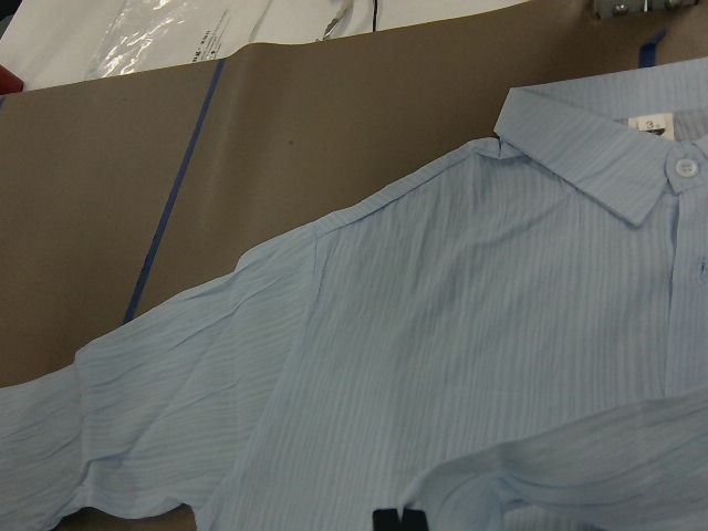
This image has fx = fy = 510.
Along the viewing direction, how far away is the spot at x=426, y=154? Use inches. 15.5
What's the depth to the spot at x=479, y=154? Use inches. 14.6
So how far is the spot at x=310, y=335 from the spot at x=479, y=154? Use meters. 0.180
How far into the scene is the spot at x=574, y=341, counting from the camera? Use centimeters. 30.0
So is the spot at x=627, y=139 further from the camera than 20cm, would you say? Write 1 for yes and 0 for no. 1
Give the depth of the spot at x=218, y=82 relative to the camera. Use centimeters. 53.4
